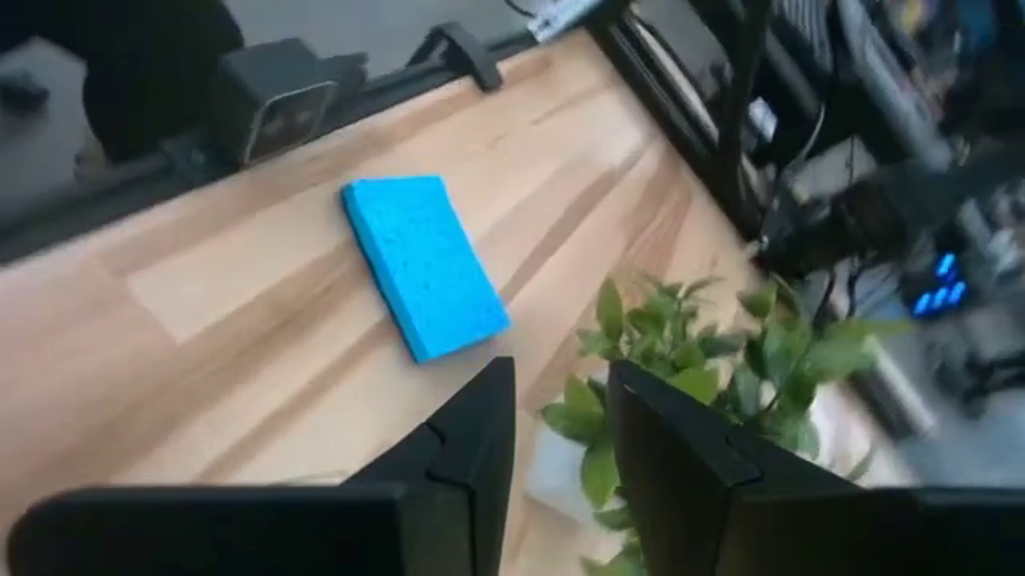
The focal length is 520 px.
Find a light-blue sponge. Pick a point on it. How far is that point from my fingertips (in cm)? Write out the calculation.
Where the fingertips would meet: pixel (563, 378), depth ≈ 10.9 cm
Light-blue sponge: pixel (439, 293), depth ≈ 31.1 cm
Forward = object depth − fingertip depth = 31.1 − 10.9 = 20.2 cm
Right of the fingertips ≈ -5.4 cm
Down from the fingertips ≈ -1.6 cm
Straight-line distance = √(forward² + right² + down²) = √(20.2² + (-5.4)² + (-1.6)²) = 21.0 cm
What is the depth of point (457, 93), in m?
0.405
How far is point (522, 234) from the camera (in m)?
0.384
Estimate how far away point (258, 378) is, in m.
0.250
